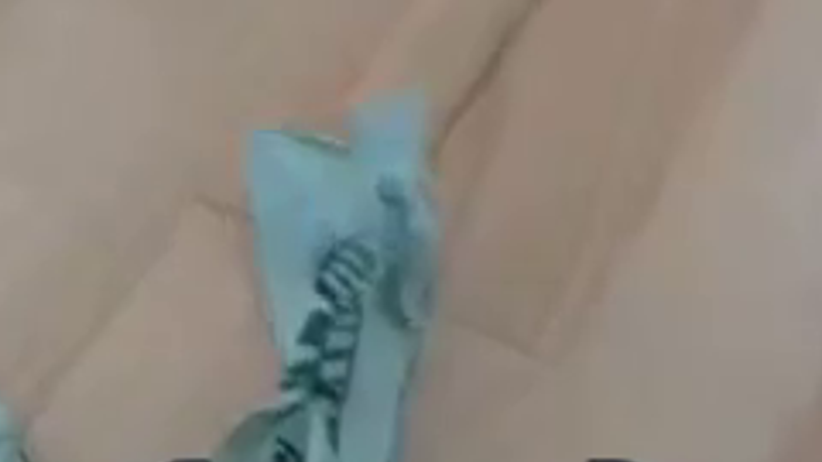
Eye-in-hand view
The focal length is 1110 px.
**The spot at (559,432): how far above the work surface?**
about 0.0 cm

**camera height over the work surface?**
about 10.9 cm

